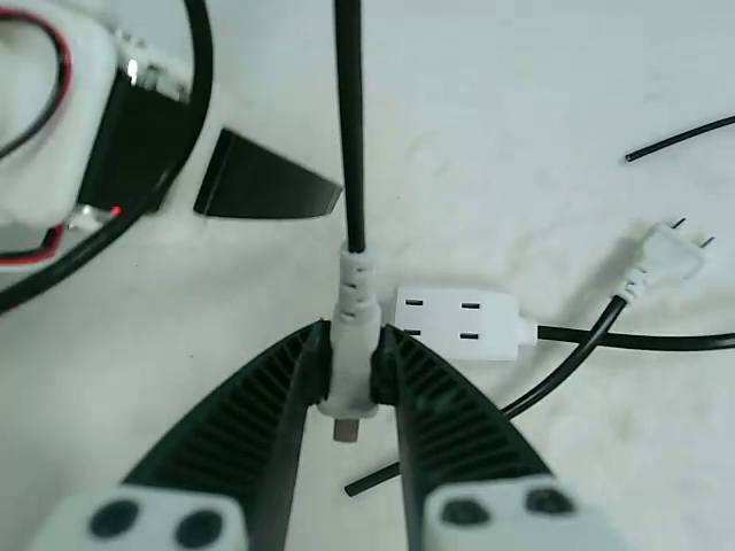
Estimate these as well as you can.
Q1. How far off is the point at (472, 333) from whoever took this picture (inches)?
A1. Close to 7.9 in.

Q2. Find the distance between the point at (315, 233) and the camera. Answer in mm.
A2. That's 241 mm.

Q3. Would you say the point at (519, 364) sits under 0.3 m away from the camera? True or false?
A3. true

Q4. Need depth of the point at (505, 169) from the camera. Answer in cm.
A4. Its depth is about 23.8 cm.

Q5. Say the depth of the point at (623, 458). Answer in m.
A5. Looks like 0.187 m.

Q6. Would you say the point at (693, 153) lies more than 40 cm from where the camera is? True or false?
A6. false

